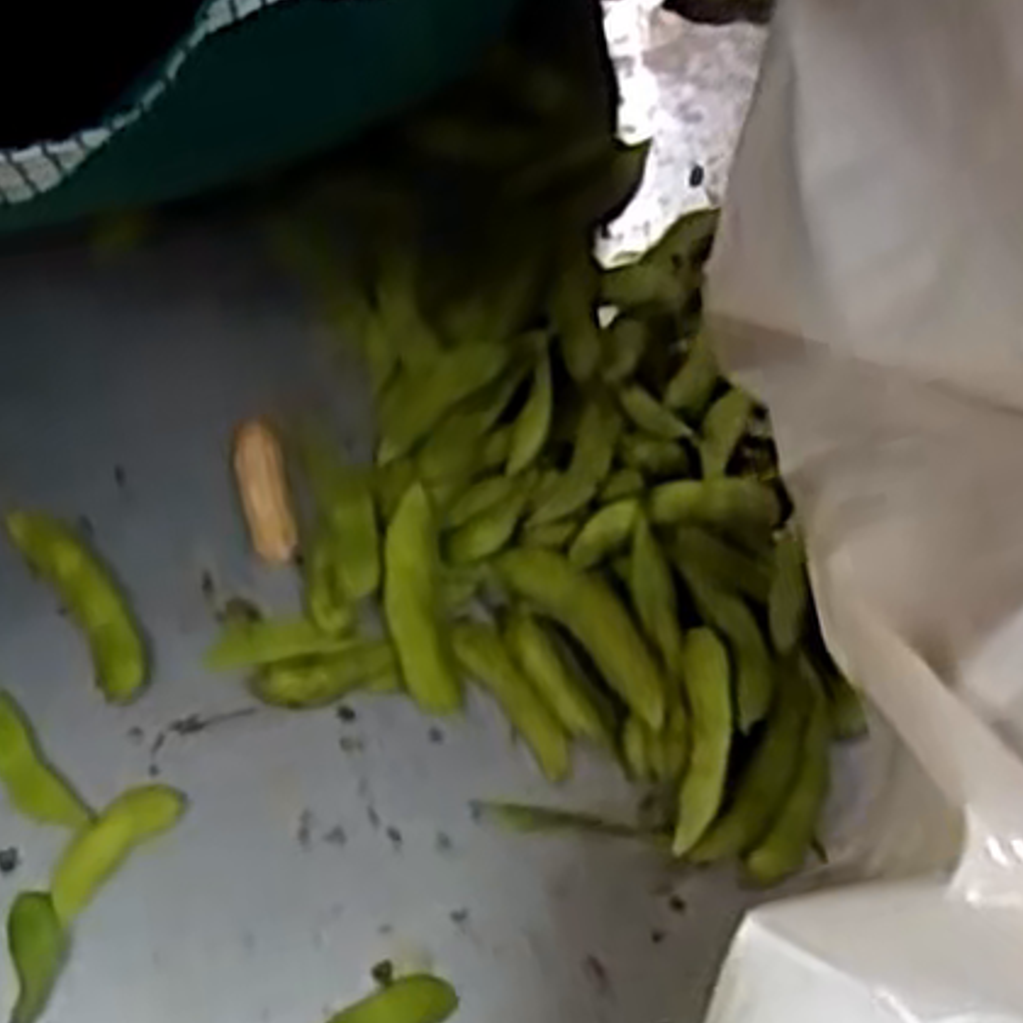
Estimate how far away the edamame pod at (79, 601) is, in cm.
43.5
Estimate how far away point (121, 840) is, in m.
0.416
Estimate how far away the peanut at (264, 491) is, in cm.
43.9
